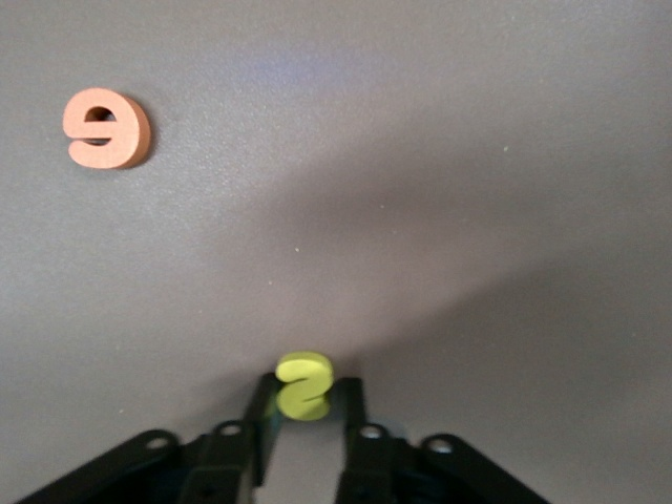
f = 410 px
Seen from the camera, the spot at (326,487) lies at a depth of 16.6 centimeters.
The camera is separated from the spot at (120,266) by 15.1 centimeters.
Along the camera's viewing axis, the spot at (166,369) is 15.8 centimeters out.
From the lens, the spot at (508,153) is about 14.0 centimeters away.
